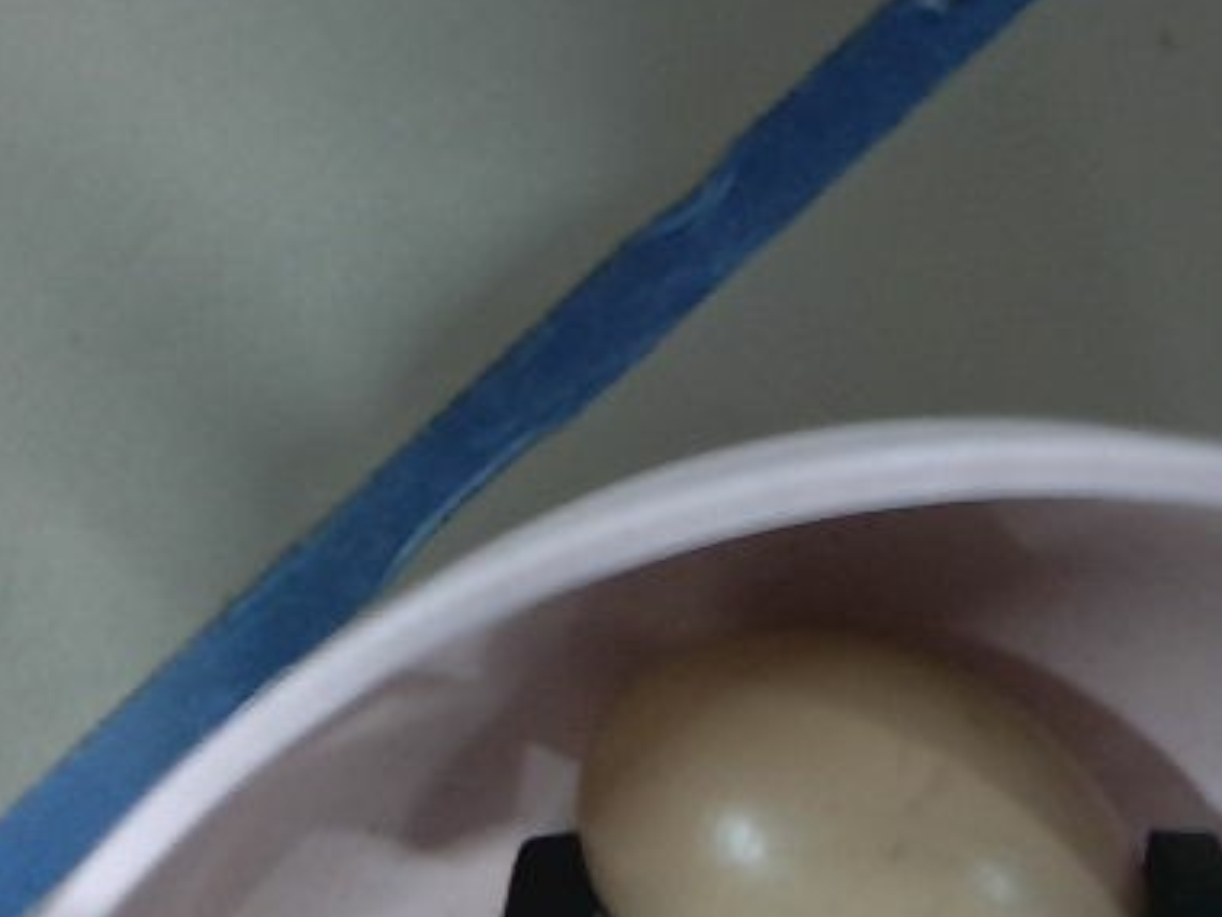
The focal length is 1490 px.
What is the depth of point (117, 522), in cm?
15.7
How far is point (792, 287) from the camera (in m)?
0.155
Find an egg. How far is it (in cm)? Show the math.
Position in the image: (866, 879)
Edges: (596, 884), (1136, 884)
Size in the image = 1136 - 596 = 540 px
Actual size ≈ 5.0 cm
Depth = focal length × actual size / size in the image = 1490 × 5.0 / 540 = 13.8 cm
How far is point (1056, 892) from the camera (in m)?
0.132
